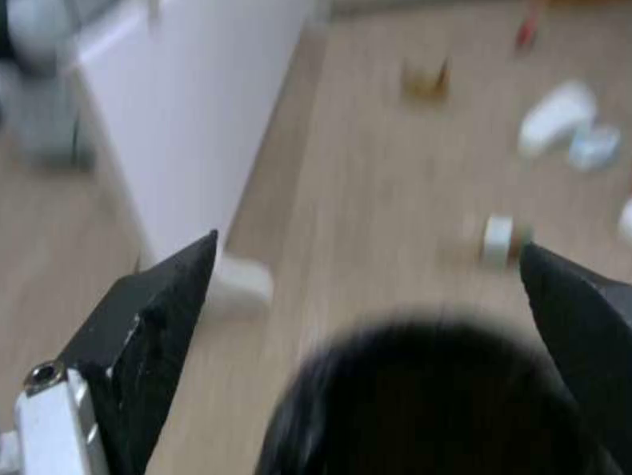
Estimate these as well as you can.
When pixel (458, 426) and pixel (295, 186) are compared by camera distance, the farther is pixel (295, 186).
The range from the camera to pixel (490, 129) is 113.0 cm.
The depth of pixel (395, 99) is 134.1 cm.
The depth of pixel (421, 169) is 104.9 cm.
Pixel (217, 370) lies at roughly 72.1 cm from the camera.
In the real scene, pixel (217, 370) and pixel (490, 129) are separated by 90.7 cm, point to point.
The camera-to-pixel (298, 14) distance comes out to 186.9 cm.
